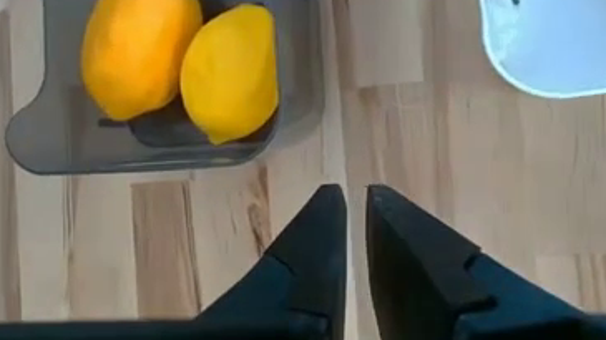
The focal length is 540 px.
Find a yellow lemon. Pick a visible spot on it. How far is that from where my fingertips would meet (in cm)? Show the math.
Where the fingertips would meet: at (363, 207), depth ~ 10.9 cm
Yellow lemon: at (229, 92), depth ~ 24.9 cm
Ahead = object depth - fingertip depth = 24.9 - 10.9 = 14.0 cm
Right of the fingertips ~ -4.8 cm
Down from the fingertips ~ -2.9 cm
Straight-line distance = sqrt(ahead**2 + right**2 + down**2) = sqrt(14.0**2 + (-4.8)**2 + (-2.9)**2) = 15.1 cm
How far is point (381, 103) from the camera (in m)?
0.277
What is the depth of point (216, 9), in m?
0.306
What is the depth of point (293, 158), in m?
0.290
